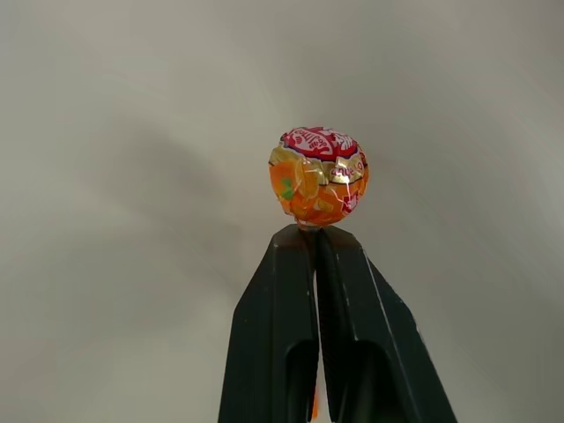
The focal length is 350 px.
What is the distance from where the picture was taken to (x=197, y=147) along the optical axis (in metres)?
0.128

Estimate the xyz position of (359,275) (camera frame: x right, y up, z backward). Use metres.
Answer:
(0.016, -0.013, -0.071)

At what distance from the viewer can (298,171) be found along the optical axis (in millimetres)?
84

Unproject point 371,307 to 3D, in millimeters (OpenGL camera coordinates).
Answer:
(17, -17, -65)

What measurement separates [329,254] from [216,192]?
61mm

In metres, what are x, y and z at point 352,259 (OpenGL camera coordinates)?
(0.016, -0.010, -0.076)

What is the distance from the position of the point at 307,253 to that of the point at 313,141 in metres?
0.029

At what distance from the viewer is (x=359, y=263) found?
75mm

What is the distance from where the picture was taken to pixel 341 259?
2.97 inches

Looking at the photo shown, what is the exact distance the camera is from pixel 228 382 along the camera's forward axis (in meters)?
0.057

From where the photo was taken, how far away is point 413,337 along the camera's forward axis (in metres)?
0.062

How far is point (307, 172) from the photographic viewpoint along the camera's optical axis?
8.3 cm

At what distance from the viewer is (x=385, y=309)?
0.065 meters

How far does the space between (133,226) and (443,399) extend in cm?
10.3

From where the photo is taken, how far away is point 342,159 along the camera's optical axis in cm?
8.6
